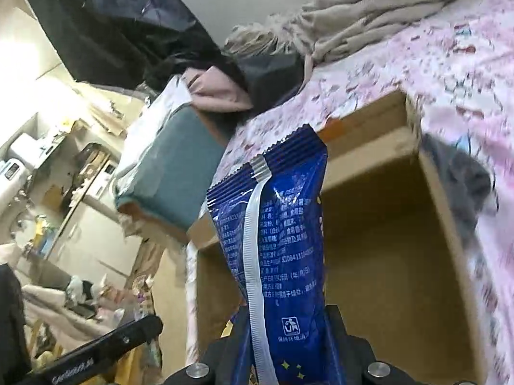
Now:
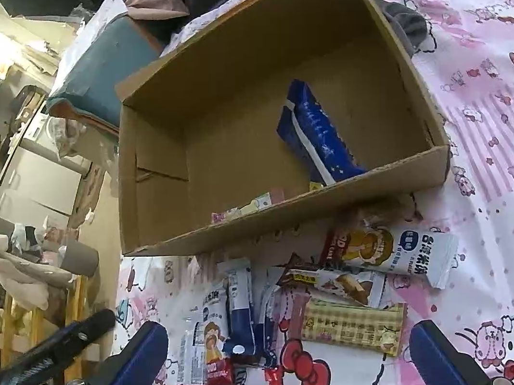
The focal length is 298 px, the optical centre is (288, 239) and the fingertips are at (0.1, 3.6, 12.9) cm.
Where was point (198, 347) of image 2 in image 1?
out of view
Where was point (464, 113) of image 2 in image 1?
out of view
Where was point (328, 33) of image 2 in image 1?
[394, 207]
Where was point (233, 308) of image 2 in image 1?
out of view
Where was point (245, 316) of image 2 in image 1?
out of view
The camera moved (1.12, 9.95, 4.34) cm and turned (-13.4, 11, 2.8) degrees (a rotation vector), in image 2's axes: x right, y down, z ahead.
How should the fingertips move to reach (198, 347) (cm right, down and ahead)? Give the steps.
In image 1: out of view, so can't triangulate
Estimated depth ≈ 26.9 cm
Right of the camera ≈ -8.8 cm
Down from the camera ≈ 10.6 cm
From the fingertips = (right, down, depth) − fingertips = (-8.8, 10.6, 26.9) − (0.1, 3.6, 12.9) = (-8.9, 7.0, 14.0) cm
Between the fingers? no
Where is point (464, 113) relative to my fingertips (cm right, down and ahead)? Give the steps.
In image 1: out of view, so can't triangulate
Estimated depth ≈ 21.3 cm
Right of the camera ≈ 15.7 cm
Down from the camera ≈ -11.3 cm
From the fingertips = (right, down, depth) − fingertips = (15.7, -11.3, 21.3) − (0.1, 3.6, 12.9) = (15.6, -14.9, 8.4) cm
Between the fingers? no
